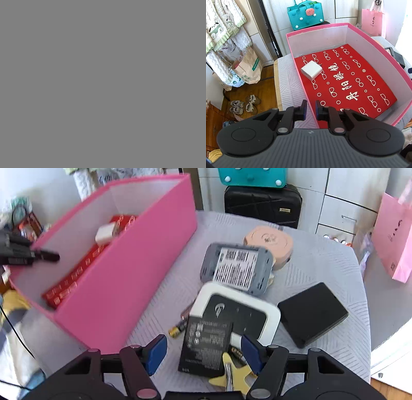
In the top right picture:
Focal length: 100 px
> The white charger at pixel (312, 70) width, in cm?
Side to side, the width of the white charger at pixel (312, 70) is about 4.7 cm.
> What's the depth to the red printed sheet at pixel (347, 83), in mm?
The distance between the lens and the red printed sheet at pixel (347, 83) is 233 mm.
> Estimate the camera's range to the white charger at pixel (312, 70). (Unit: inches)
The distance from the camera to the white charger at pixel (312, 70) is 9.8 in.
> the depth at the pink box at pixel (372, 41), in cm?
The pink box at pixel (372, 41) lies at roughly 19.9 cm from the camera.
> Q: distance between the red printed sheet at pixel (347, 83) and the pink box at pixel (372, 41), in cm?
Taking depth into account, the red printed sheet at pixel (347, 83) and the pink box at pixel (372, 41) are 13.2 cm apart.
